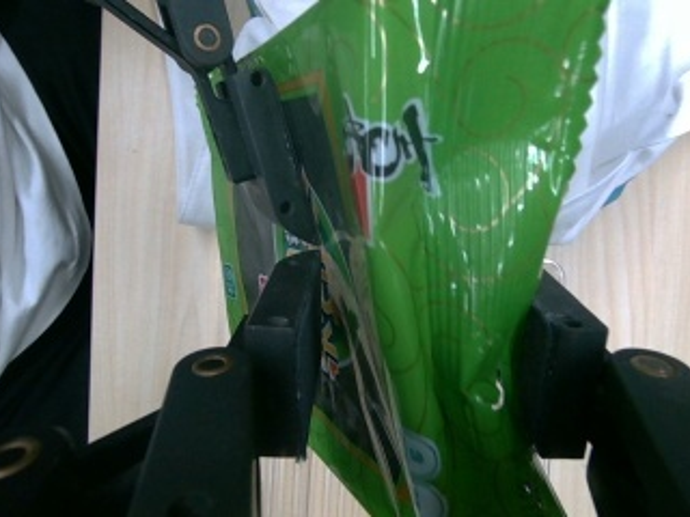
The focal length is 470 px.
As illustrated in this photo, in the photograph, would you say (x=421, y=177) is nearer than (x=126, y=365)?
Yes

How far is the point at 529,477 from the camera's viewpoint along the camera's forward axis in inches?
3.28

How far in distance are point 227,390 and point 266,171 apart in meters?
0.052

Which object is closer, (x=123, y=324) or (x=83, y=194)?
(x=123, y=324)

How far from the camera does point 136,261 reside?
312 mm

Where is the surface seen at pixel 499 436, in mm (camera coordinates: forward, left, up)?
(81, -27, -31)

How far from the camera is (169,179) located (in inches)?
12.22

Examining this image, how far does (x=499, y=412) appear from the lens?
0.264ft

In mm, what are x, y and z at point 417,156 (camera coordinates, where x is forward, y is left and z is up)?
(69, -11, 15)

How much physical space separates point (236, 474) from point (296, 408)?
0.025 metres

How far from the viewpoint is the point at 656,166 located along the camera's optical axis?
0.312 meters

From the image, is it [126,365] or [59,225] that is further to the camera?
[59,225]

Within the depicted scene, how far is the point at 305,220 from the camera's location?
10.5 centimetres

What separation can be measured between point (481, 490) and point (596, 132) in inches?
8.80

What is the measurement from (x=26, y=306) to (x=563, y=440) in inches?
15.03

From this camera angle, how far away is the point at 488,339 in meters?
0.076

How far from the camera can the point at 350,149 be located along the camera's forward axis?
79mm

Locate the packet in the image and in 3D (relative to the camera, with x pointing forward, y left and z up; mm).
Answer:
(432,216), at (72, -14, 6)
